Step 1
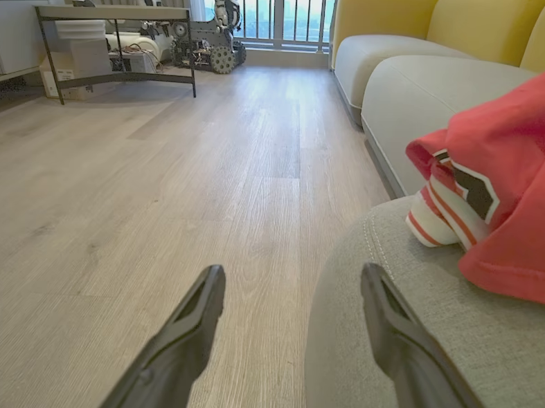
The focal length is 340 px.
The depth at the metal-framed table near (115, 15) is 1.78m.
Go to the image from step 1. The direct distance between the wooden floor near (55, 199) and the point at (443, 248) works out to 1.08m.
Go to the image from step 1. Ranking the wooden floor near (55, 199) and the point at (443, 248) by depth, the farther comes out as the wooden floor near (55, 199).
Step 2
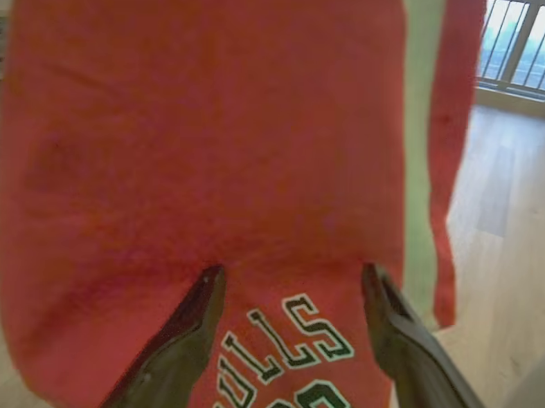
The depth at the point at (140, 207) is 0.11m.
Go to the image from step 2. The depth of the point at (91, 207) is 0.10m.
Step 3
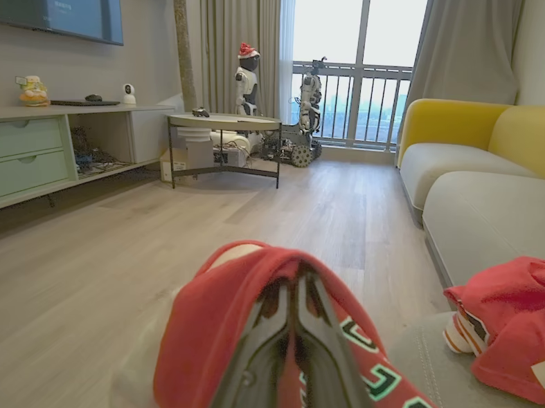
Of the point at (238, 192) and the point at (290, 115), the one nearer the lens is the point at (238, 192).
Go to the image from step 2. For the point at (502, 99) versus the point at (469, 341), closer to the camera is the point at (469, 341).
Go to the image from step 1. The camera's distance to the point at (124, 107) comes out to 1.88m.
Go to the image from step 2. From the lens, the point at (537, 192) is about 1.45m away.
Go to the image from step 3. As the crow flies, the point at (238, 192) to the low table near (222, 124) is 0.45m.
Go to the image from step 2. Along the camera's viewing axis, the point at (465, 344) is 0.71m out.
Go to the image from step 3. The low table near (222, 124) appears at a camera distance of 2.23m.
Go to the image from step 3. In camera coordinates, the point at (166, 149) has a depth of 2.42m.
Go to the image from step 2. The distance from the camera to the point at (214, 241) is 0.11m.
